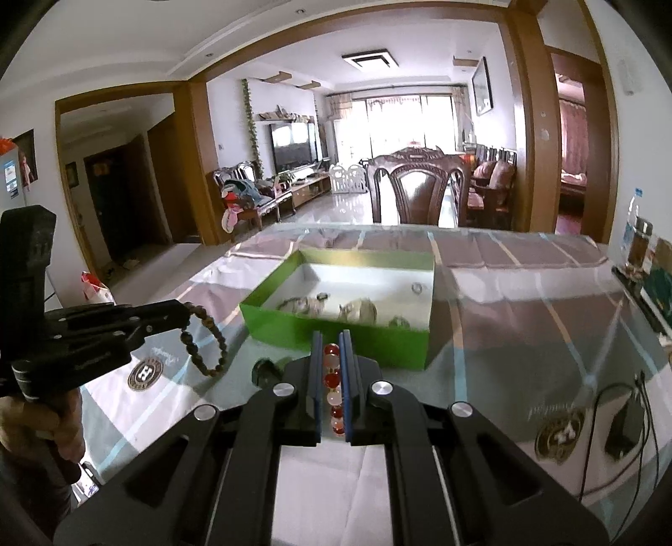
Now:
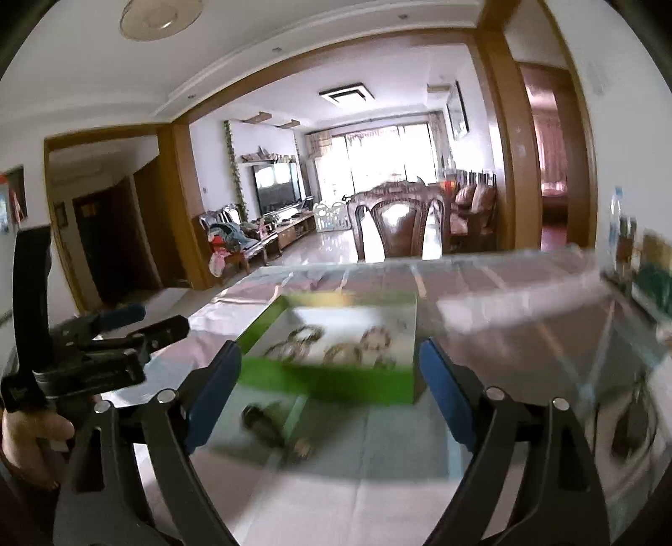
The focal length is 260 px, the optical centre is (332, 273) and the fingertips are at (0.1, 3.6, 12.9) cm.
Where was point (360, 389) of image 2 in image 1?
[374, 347]
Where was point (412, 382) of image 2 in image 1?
[425, 345]
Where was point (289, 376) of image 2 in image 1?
[301, 332]
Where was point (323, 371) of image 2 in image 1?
[339, 325]
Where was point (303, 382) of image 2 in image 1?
[317, 337]
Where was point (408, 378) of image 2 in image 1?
[422, 341]
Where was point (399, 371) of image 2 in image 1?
[413, 333]
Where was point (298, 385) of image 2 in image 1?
[310, 342]
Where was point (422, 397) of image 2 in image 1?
[434, 362]
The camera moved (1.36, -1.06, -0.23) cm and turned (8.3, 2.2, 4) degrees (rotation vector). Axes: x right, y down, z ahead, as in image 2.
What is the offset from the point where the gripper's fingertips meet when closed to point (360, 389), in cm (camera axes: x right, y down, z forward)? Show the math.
Same point in image 1: (374, 347)
Lens distortion: small
Corrected for the turn = (374, 347) rotated by (-8.3, -2.2, -4) degrees = (372, 386)
Disparity in x = 372 - 360 = 12 px
Pixels from centre = 372 - 332 = 40 px
Depth = (focal length · move right - pixels from centre · move ahead) / disparity = (260 · 1.36 - 40 · (-0.23)) / 12 = (353.6 - (-9.2)) / 12 = 362.8 / 12 = 30.2 cm
Right of the camera ≈ 3.6 cm
Down from the camera ≈ 14.6 cm
From the fingertips = (right, down, depth) - fingertips = (3.6, 14.6, 30.2) - (0.1, 3.6, 12.9) = (3.5, 11.0, 17.3) cm
If I closed now, would that point be between the fingertips? no
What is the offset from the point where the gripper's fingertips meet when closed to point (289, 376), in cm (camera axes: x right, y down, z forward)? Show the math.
Same point in image 1: (301, 332)
Lens distortion: small
Corrected for the turn = (301, 332) rotated by (-8.3, -2.2, -4) degrees = (295, 376)
Disparity in x = 295 - 289 = 6 px, too small to triangulate
Depth by eye ≈ 32.6 cm
Right of the camera ≈ -5.8 cm
Down from the camera ≈ 13.9 cm
From the fingertips = (right, down, depth) - fingertips = (-5.8, 13.9, 32.6) - (0.1, 3.6, 12.9) = (-5.9, 10.3, 19.7) cm
If I closed now, would that point be between the fingertips? no
